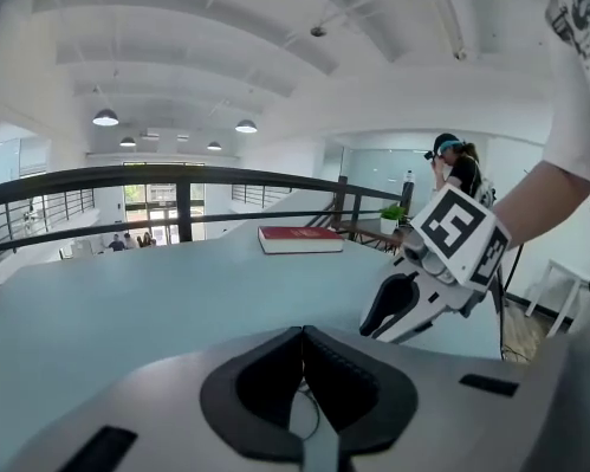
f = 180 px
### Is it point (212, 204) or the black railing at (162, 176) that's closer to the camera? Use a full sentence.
For point (212, 204) versus the black railing at (162, 176), closer to the camera is the black railing at (162, 176).

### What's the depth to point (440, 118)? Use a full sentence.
Relative to the camera, point (440, 118) sits at a depth of 6.7 ft.

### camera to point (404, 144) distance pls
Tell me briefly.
The distance from the camera to point (404, 144) is 12.7 ft.

